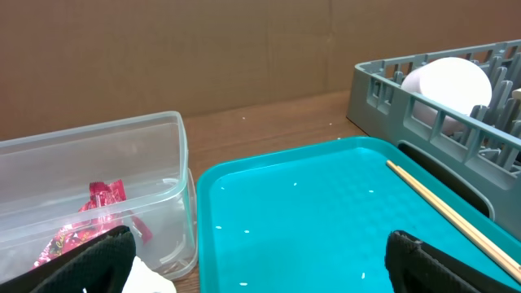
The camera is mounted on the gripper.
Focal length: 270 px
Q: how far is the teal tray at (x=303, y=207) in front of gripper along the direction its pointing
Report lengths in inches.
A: 7.7in.
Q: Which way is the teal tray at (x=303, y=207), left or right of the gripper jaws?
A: Right.
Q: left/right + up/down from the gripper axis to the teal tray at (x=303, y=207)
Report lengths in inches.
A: 2.1in right and 5.6in down.
